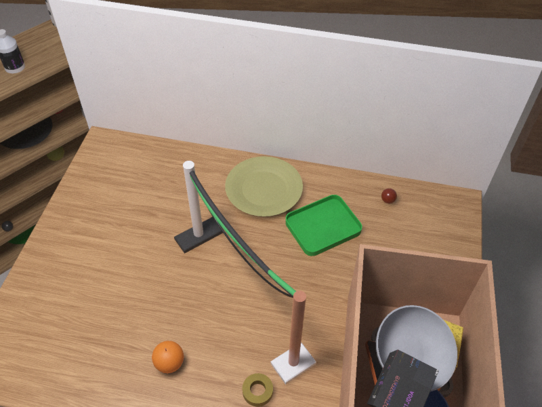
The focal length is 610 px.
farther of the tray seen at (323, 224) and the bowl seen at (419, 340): tray
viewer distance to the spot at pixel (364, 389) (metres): 1.26
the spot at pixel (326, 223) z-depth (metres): 1.52
